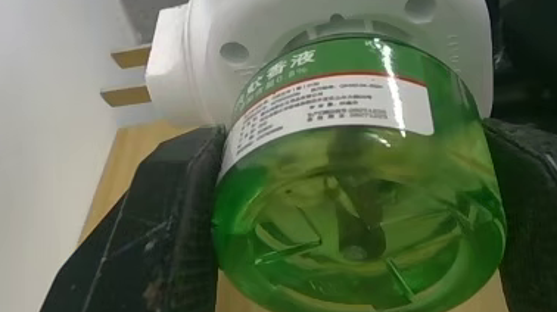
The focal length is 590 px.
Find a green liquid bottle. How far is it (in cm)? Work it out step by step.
Position in the image: (358, 218)
Edge pixels: (220, 182), (495, 182)
Size in the image = 495 - 220 = 275 px
Physical size: about 3.6 cm
Depth = focal length * physical size / size in the image = 590 * 3.6 / 275 = 7.7 cm
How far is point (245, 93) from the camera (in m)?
0.09
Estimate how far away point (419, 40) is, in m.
0.10
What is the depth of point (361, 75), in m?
0.08
